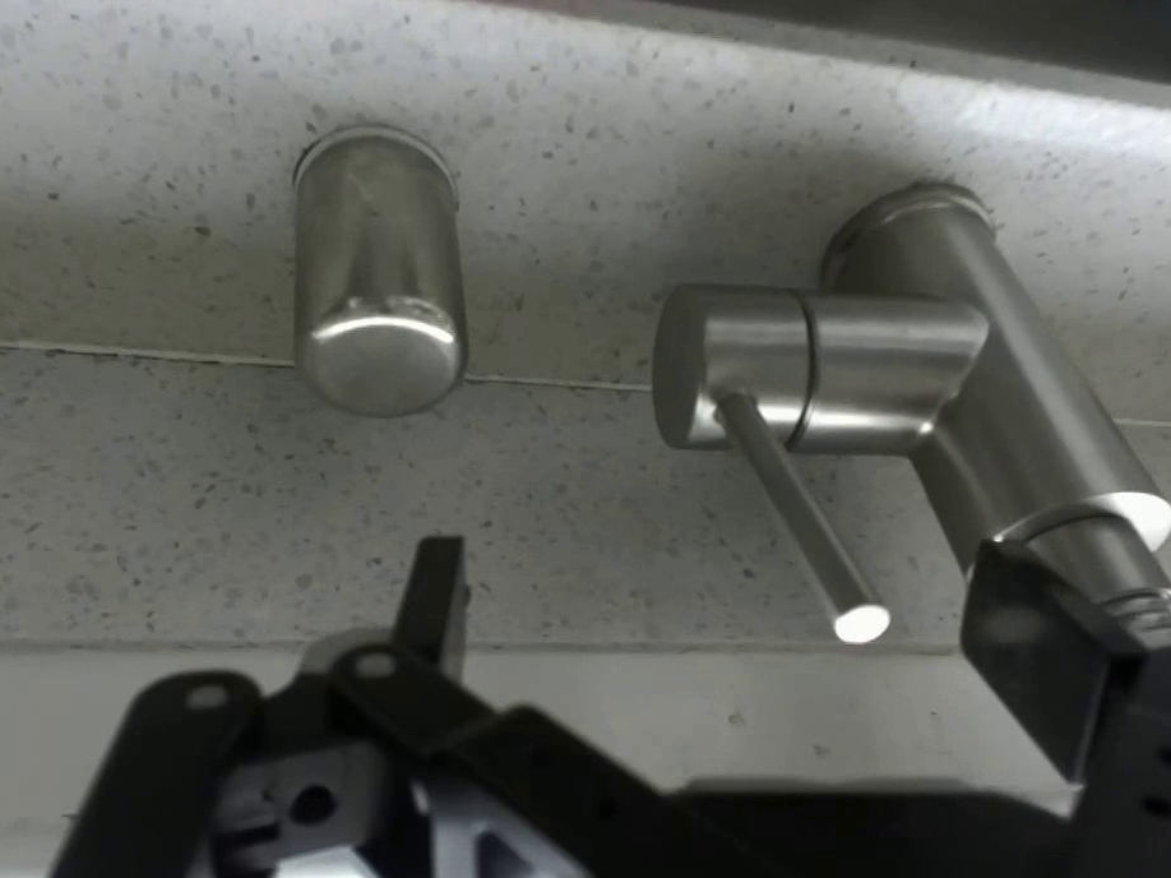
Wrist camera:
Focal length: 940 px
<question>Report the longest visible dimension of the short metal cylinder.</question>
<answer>Best guess, 7.9cm.</answer>
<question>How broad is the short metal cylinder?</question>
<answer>It measures about 4.1cm.</answer>
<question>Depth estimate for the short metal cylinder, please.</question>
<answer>About 21.9cm from the camera.</answer>
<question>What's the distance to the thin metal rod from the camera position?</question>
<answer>Close to 19.6cm.</answer>
